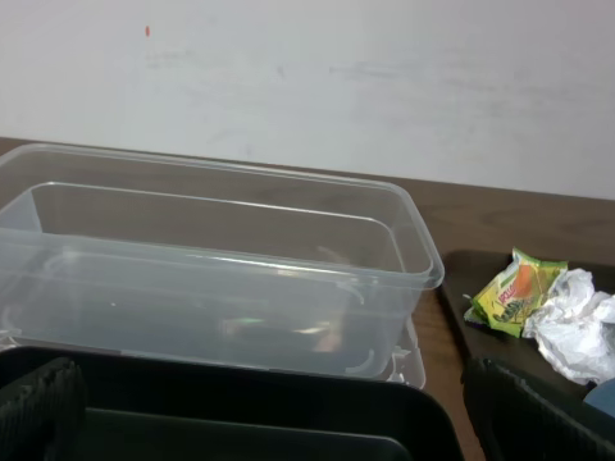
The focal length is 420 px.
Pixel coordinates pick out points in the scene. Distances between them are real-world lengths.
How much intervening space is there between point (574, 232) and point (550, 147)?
0.131 meters

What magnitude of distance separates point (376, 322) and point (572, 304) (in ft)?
0.669

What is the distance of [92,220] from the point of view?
1.160 ft

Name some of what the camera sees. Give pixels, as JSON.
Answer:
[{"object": "clear tub", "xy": [178, 256]}]

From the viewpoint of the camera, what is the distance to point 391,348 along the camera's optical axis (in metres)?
0.294

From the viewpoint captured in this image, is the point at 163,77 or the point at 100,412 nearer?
the point at 100,412

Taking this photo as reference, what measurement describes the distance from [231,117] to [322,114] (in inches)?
4.95

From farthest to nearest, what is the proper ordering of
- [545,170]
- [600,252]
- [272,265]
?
[545,170] → [600,252] → [272,265]

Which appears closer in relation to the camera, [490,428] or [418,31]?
[490,428]

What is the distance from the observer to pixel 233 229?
36.0cm

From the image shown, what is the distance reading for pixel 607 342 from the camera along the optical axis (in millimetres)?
345

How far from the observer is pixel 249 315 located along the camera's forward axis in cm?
26.6

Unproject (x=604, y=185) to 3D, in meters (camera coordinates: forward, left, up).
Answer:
(0.639, -0.428, 0.066)

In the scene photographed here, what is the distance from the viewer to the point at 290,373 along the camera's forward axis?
24.0cm

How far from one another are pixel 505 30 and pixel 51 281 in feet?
1.850

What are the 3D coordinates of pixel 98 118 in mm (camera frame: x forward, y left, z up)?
(567, 299, 160)

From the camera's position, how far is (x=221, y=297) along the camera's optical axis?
0.255 m

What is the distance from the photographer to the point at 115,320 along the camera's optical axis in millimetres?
272
